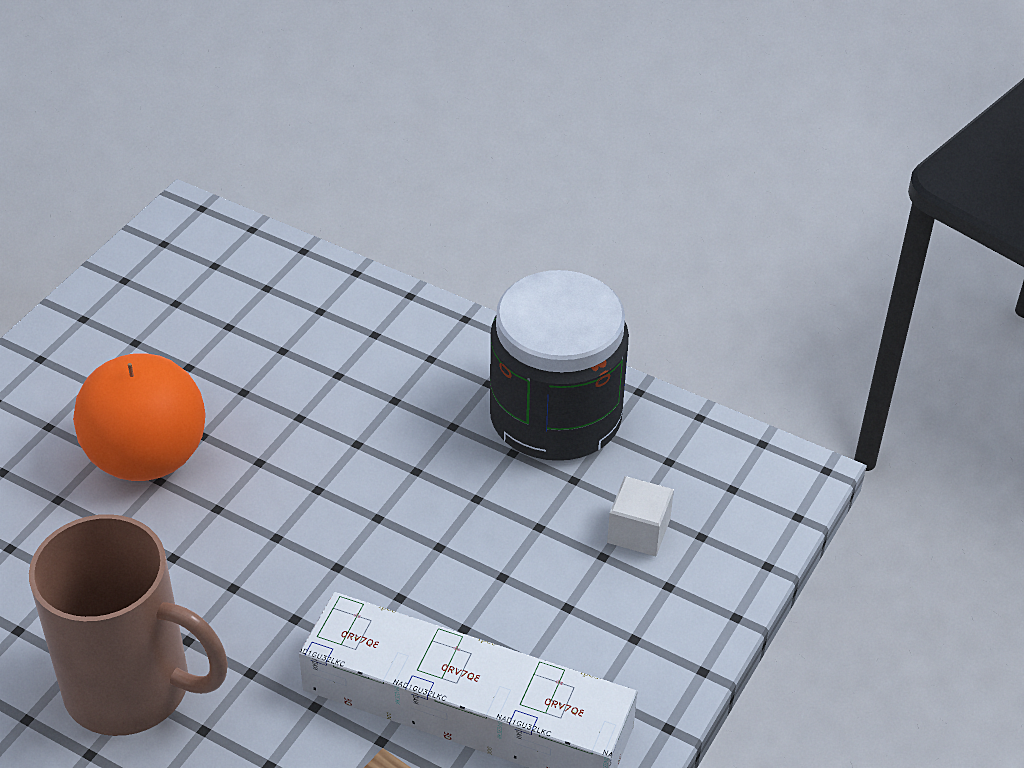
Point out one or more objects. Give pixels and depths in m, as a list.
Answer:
- box [465, 688]: 1.043 m
- jar [558, 365]: 1.148 m

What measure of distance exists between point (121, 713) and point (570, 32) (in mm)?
2071

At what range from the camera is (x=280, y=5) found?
2.991 meters

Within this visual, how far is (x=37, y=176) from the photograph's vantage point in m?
2.685

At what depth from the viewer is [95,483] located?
3.922ft

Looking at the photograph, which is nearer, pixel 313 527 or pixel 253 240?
pixel 313 527

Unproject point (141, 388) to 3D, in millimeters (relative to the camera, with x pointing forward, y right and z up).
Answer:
(1151, -232, -3)

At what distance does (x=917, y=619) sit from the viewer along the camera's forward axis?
7.070ft

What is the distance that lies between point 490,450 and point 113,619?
318 mm

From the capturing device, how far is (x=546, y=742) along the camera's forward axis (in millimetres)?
1027

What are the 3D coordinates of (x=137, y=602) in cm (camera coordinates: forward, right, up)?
(99.2, -20.2, -11.8)

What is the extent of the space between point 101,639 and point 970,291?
1791mm

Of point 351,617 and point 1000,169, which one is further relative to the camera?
point 1000,169

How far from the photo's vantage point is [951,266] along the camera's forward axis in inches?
101.56

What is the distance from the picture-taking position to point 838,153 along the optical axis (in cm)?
274.9

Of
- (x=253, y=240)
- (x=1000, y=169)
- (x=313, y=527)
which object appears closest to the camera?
(x=313, y=527)

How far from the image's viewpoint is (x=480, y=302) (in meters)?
2.515

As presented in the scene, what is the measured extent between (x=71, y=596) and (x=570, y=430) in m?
0.331
